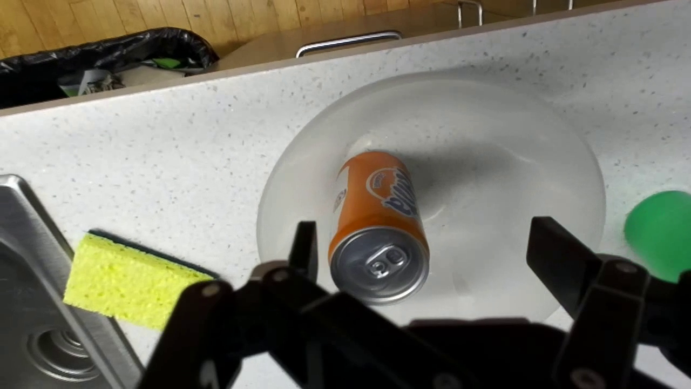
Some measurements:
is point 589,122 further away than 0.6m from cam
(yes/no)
no
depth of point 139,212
Depth: 0.319m.
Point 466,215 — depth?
I'd say 0.322m.
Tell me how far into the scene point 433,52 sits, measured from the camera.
Approximately 0.264m.
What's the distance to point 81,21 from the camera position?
About 1.046m from the camera.
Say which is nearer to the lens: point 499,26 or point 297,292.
Looks like point 297,292.
